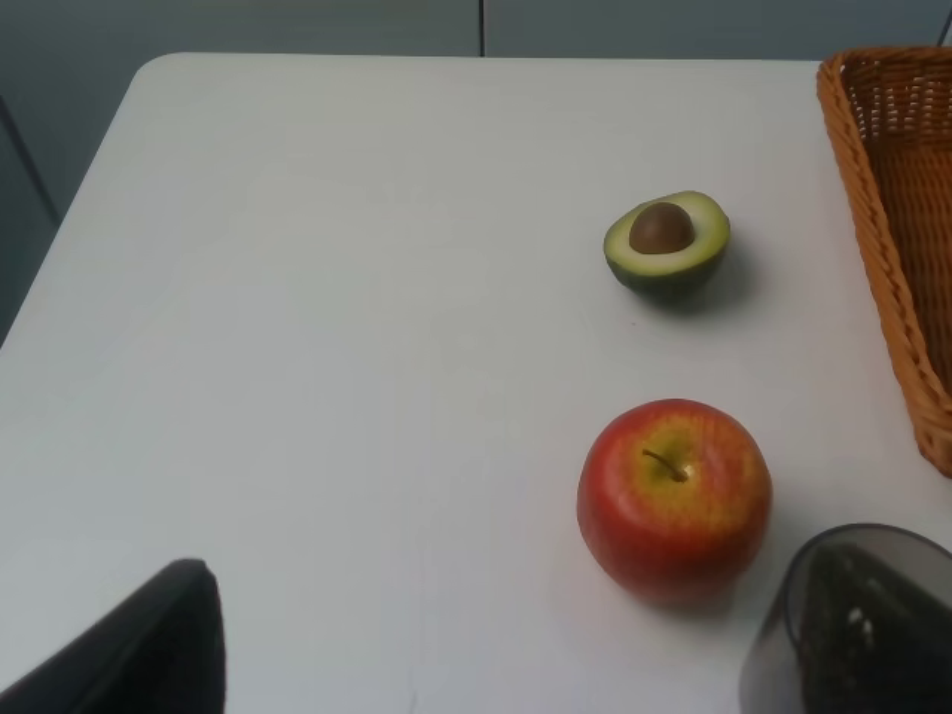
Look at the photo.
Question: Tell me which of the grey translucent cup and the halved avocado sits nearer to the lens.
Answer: The grey translucent cup is in front.

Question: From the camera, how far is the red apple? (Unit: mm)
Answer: Maybe 347 millimeters.

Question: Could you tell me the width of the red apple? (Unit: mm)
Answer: Maybe 76 millimeters.

